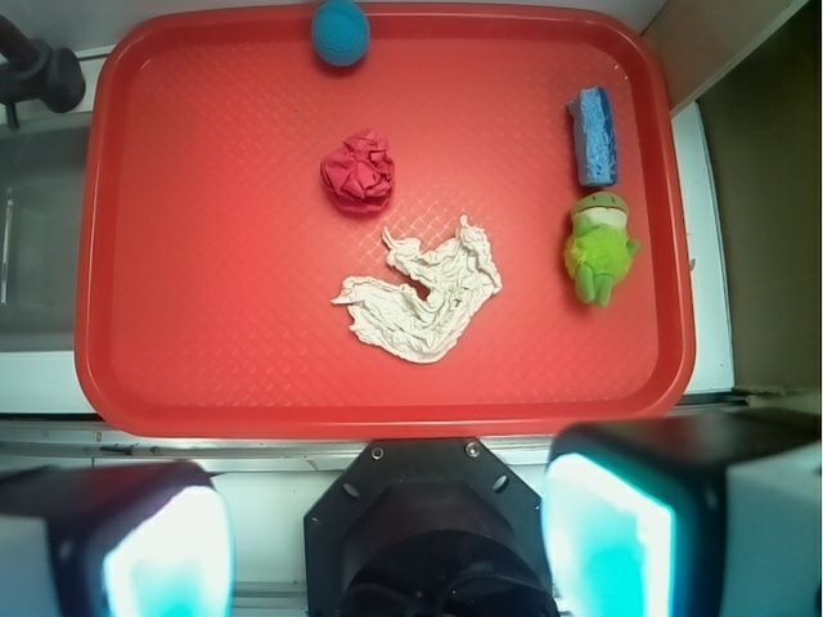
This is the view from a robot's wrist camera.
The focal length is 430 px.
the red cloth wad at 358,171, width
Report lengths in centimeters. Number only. 5.3
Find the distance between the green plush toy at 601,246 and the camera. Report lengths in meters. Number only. 0.289
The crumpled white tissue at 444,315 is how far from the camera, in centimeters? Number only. 30.7
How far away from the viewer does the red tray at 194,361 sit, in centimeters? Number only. 30.9
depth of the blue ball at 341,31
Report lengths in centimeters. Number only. 30.0
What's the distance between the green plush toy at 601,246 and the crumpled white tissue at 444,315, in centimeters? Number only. 11.9
